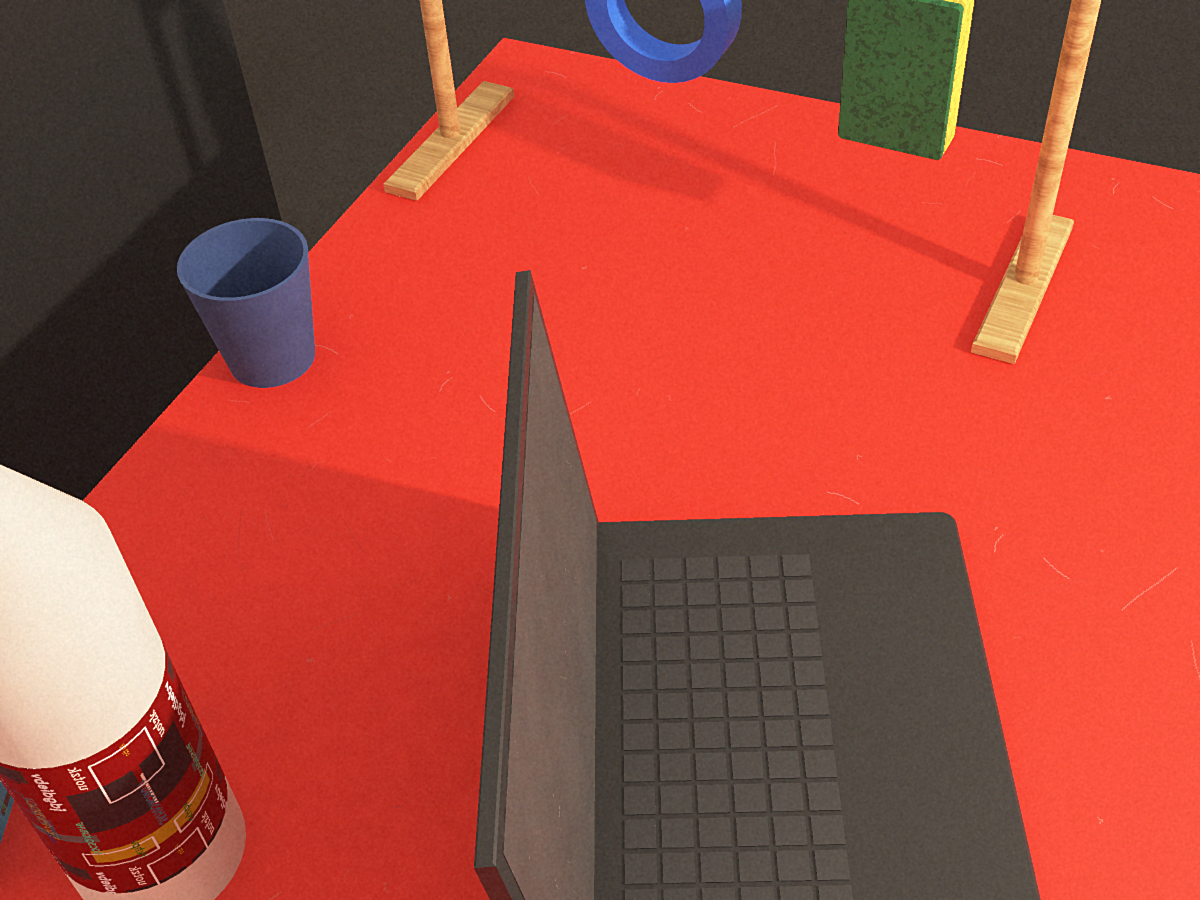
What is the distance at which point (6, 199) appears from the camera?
1.218 metres

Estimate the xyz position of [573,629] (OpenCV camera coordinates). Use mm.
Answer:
(-14, 92, 719)

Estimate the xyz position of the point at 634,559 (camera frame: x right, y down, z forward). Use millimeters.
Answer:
(21, 65, 839)

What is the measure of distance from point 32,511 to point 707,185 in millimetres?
686

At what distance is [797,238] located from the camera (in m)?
1.061

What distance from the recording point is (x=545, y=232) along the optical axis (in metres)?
1.081

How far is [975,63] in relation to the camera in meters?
2.496

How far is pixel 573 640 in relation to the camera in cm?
71.5

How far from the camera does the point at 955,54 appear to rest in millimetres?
875

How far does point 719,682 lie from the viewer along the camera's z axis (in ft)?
2.547

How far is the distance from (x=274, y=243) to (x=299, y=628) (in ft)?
0.938

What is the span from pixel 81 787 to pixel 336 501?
12.48 inches

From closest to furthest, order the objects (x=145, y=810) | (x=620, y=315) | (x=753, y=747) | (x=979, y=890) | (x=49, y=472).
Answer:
(x=145, y=810)
(x=979, y=890)
(x=753, y=747)
(x=620, y=315)
(x=49, y=472)

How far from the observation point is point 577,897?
0.642 m

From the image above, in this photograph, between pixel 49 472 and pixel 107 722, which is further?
pixel 49 472

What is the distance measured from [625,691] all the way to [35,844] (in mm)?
323
